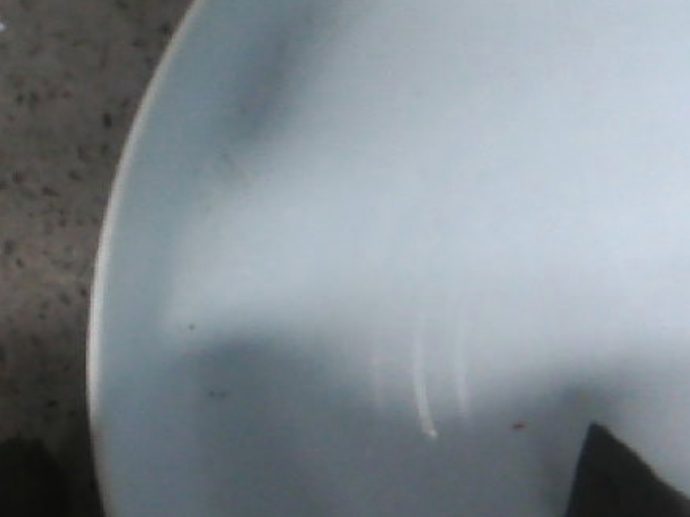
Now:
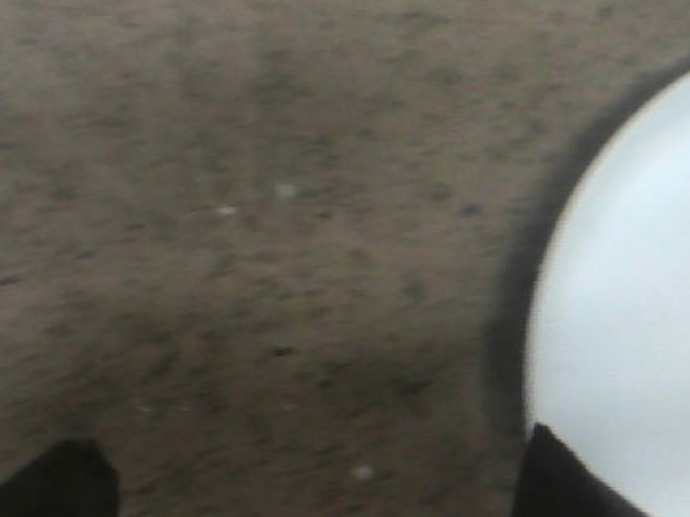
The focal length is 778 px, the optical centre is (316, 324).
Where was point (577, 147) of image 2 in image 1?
out of view
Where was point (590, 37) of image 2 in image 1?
out of view
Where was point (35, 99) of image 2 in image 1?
out of view
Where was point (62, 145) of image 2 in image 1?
out of view
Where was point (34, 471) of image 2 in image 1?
on the gripper
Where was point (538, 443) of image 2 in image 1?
on the gripper
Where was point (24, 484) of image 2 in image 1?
on the gripper
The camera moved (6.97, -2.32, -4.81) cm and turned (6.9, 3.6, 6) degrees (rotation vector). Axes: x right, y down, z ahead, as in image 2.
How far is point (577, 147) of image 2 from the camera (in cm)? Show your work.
Same point in image 1: out of view, so can't triangulate
Estimated depth ≈ 19.3 cm
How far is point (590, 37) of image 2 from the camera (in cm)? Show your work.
Same point in image 1: out of view, so can't triangulate
Estimated depth ≈ 19.5 cm
